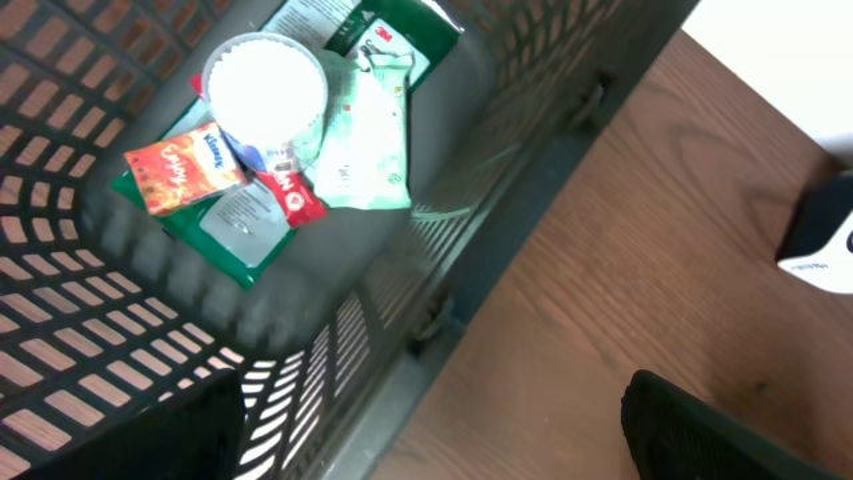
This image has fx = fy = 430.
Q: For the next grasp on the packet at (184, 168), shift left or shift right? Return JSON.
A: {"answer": "left"}
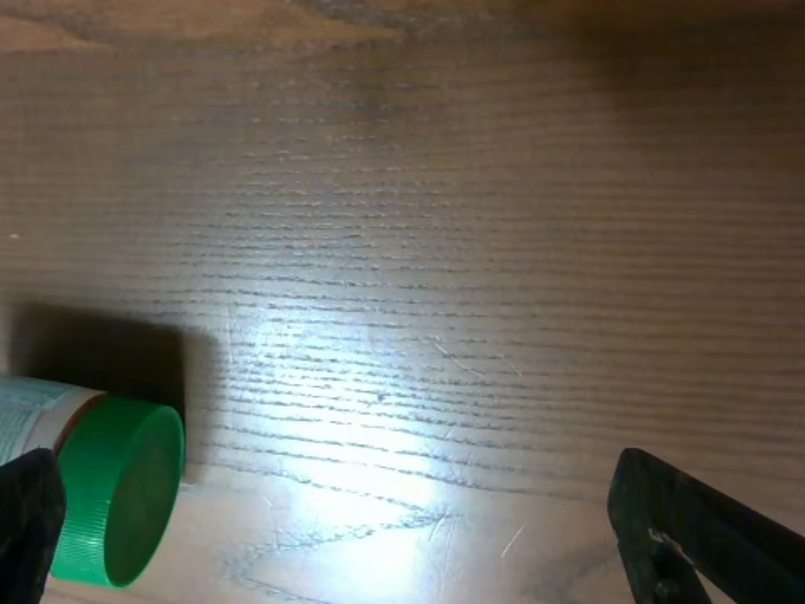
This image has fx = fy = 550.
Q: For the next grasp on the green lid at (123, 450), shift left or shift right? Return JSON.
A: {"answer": "left"}
